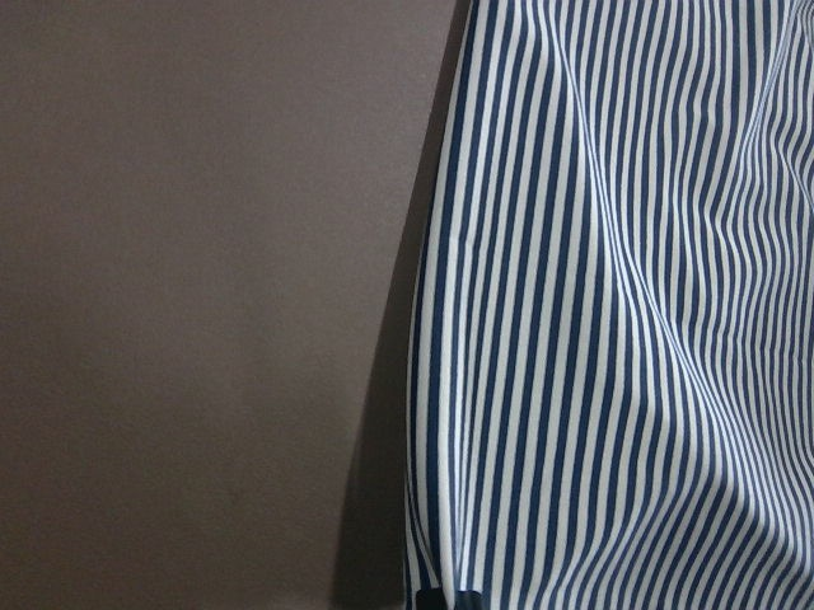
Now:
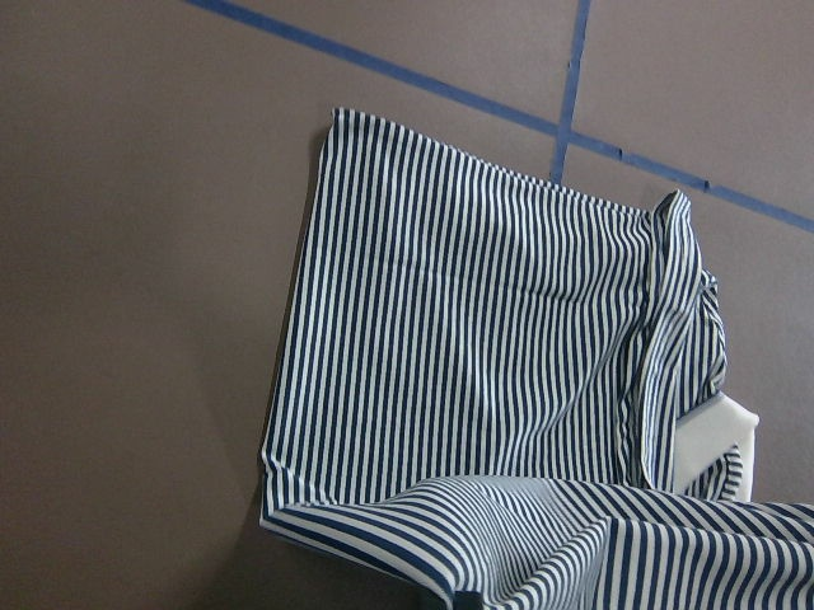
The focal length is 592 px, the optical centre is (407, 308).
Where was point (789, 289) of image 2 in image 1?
out of view
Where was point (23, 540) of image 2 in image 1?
out of view
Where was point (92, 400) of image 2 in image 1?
out of view
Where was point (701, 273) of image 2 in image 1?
out of view
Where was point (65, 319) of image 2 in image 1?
out of view
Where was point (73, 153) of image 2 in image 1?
out of view
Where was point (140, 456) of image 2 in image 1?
out of view
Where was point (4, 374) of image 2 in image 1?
out of view
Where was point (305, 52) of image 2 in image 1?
out of view
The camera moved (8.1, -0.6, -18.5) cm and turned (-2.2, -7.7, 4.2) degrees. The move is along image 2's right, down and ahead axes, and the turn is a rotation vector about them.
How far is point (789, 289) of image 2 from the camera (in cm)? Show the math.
Match in image 1: out of view, so can't triangulate
Depth by eye ≈ 46.9 cm
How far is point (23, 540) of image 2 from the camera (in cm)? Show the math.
Match in image 1: out of view, so can't triangulate
Depth by eye ≈ 31.2 cm
